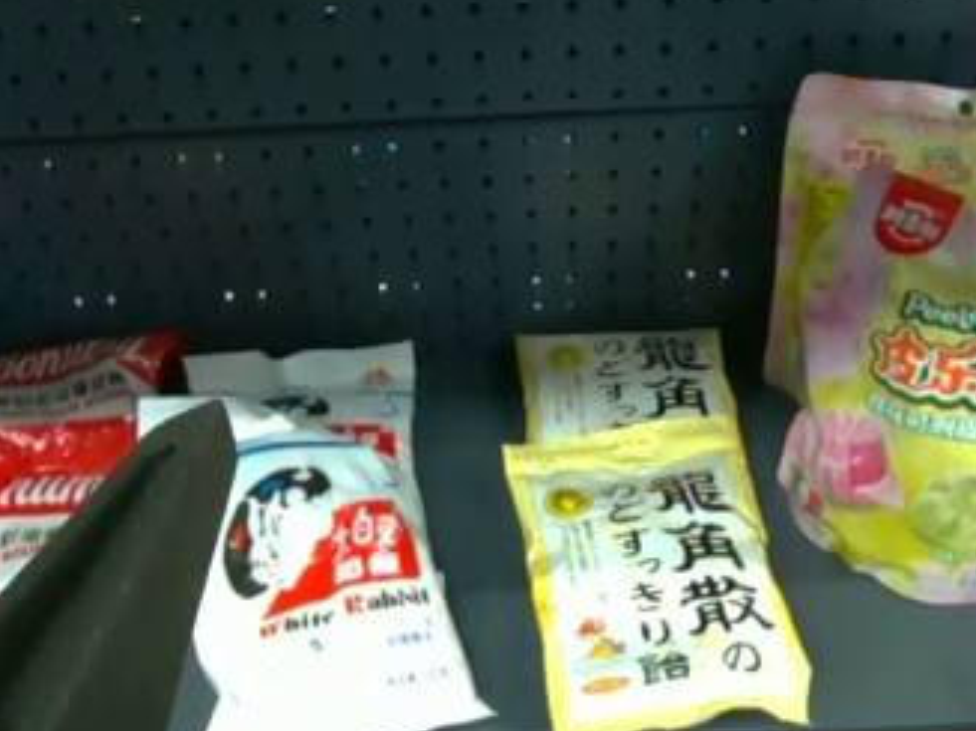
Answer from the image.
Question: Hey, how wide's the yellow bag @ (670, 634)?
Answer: 104 mm

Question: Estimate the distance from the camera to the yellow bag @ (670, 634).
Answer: 417 mm

